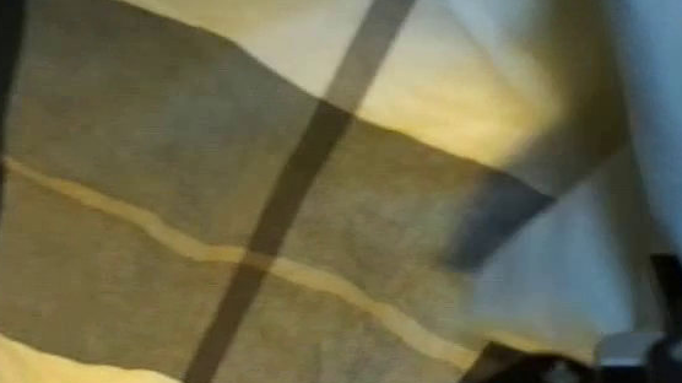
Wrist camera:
How much distance lies between the surface at x=210, y=7 and the surface at x=584, y=233, point to point? Give it in cm. Answer in a sentence.
The estimated distance from the surface at x=584, y=233 to the surface at x=210, y=7 is 11.4 cm.
distance camera the surface at x=47, y=190
Give it in cm. Answer in a sentence.
From where the picture was taken, the surface at x=47, y=190 is about 29.4 cm away.
Please compare the surface at x=551, y=200 and the surface at x=245, y=334 and say which is nearer to the camera. Answer in a sentence.
Between the surface at x=551, y=200 and the surface at x=245, y=334, the one more in the foreground is the surface at x=551, y=200.
What's the camera's distance to the surface at x=210, y=7? Give it in cm. Answer in a sentence.
The depth of the surface at x=210, y=7 is 23.5 cm.
What depth would a depth sensor at the camera report for the surface at x=584, y=233? Give it in cm. Answer in a sentence.
The surface at x=584, y=233 sits 24.2 cm from the camera.
Depth estimate for the surface at x=561, y=183, please. Give it in cm. Answer in a sentence.
The distance from the camera to the surface at x=561, y=183 is 24.4 cm.
What's the z-distance of the surface at x=346, y=224 from the camera? Give it in cm. Answer in a sentence.
The distance from the camera to the surface at x=346, y=224 is 27.4 cm.
If I drew a straight line from the surface at x=561, y=183 to the surface at x=346, y=224, how long would it be? Give it in cm. Answer in a sentence.
The Euclidean distance from the surface at x=561, y=183 to the surface at x=346, y=224 measures 6.7 cm.
